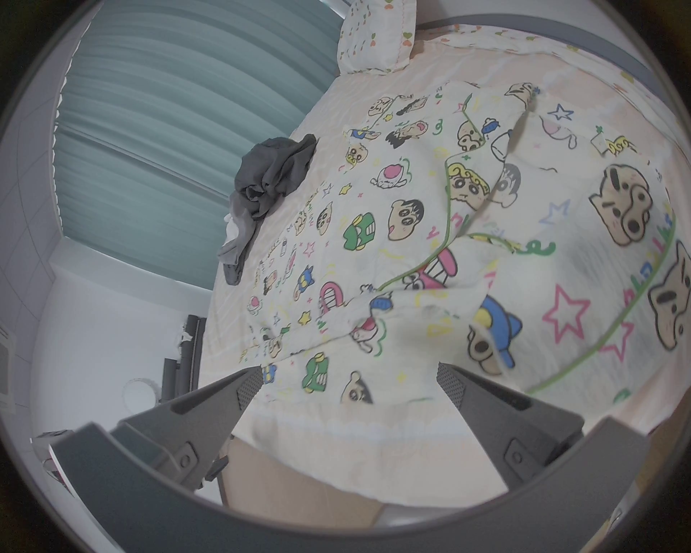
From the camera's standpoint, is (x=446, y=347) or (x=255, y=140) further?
(x=255, y=140)

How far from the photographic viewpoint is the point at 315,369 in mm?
194

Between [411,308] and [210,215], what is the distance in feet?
6.631

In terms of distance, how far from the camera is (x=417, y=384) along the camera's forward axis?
0.114m

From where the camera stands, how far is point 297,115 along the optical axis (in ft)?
3.511

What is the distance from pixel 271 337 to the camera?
0.291 m

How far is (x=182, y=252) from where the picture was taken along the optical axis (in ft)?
5.719

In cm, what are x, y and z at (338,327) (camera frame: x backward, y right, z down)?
(-18.5, -0.6, 5.1)

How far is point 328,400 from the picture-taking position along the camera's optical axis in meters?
0.166

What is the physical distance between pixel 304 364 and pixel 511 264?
22.6 cm

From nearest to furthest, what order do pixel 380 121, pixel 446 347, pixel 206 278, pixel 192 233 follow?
pixel 446 347
pixel 380 121
pixel 192 233
pixel 206 278

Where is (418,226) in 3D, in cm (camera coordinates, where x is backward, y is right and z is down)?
(-15.4, 6.5, -4.4)

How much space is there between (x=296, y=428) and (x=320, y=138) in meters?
0.655

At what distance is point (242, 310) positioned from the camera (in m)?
0.489

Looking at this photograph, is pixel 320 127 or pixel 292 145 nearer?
pixel 292 145

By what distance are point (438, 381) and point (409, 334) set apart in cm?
4.8

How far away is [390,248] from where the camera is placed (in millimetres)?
170

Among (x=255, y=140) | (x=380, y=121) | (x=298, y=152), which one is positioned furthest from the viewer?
(x=255, y=140)

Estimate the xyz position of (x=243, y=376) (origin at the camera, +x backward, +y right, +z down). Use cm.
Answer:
(-7.4, -4.7, 4.7)

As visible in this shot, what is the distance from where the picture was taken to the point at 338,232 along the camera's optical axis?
0.793 ft

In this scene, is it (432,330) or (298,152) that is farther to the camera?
(298,152)

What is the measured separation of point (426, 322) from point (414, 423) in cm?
7.7

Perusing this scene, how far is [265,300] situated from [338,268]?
8.33 inches
